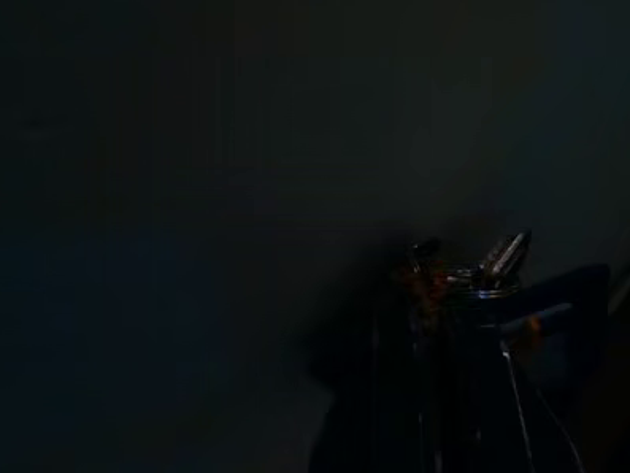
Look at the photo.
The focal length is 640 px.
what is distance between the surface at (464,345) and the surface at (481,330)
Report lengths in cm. ~0.5 cm
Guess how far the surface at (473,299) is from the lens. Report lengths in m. It's about 0.104 m away.
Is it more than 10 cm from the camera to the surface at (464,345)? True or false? False
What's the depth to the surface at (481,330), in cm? Its depth is about 8.9 cm.
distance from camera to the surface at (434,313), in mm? It's 94 mm away.
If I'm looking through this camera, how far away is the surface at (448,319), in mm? Its depth is about 92 mm.
